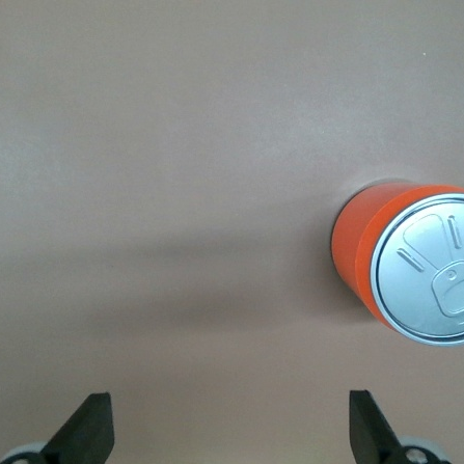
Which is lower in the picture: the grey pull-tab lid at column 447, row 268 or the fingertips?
The fingertips.
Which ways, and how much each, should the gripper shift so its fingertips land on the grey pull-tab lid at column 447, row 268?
Right by 21.2 centimeters, up by 1.1 centimeters and forward by 25.7 centimeters.
